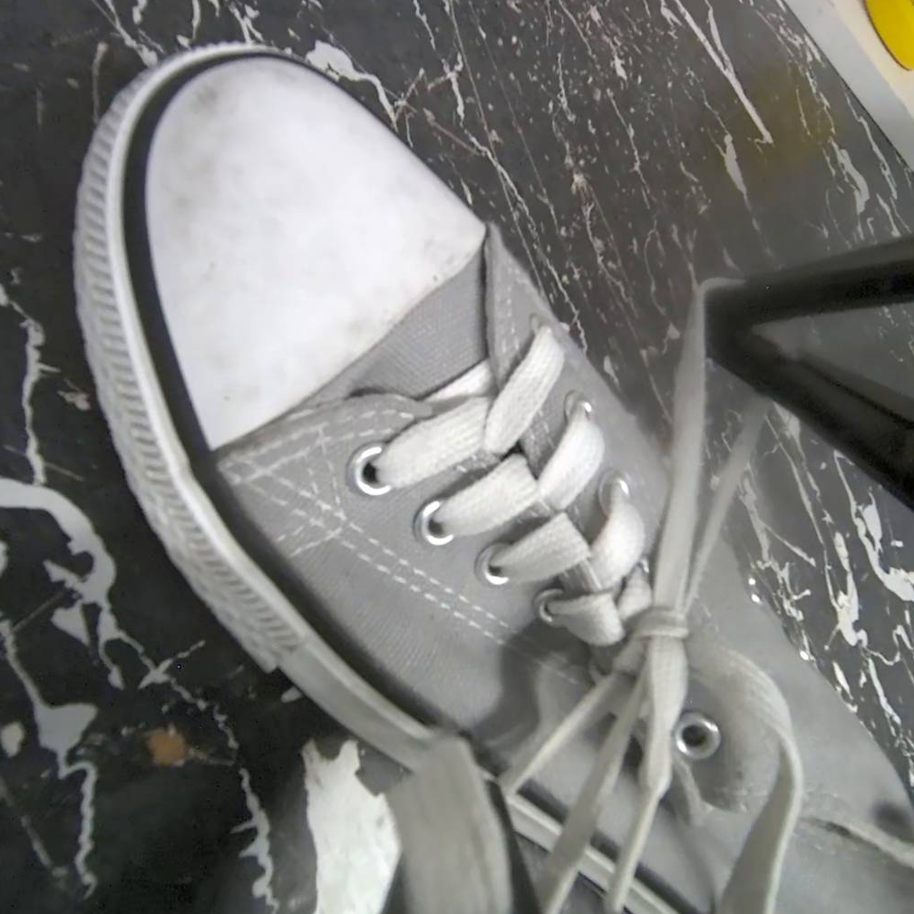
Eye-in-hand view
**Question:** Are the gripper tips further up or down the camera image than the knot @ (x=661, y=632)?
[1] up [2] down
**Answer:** [2] down

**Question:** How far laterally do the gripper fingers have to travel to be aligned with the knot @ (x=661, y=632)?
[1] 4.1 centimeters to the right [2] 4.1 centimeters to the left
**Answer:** [1] 4.1 centimeters to the right

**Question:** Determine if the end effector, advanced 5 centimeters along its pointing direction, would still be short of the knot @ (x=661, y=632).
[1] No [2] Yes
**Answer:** [1] No

